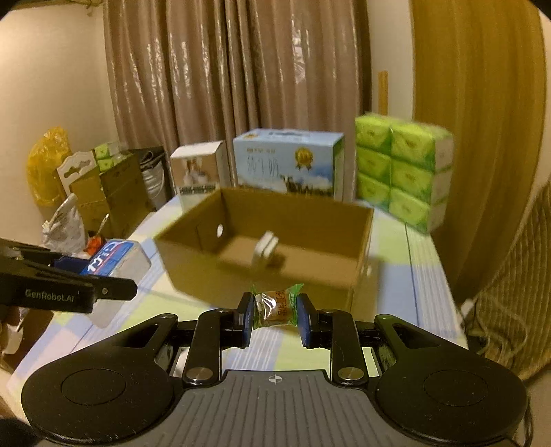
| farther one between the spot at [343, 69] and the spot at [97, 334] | The spot at [343, 69]. |
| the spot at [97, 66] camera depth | 128.9 cm. |
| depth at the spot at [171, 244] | 38.5 cm. |
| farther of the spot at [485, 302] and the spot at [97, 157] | The spot at [97, 157]. |
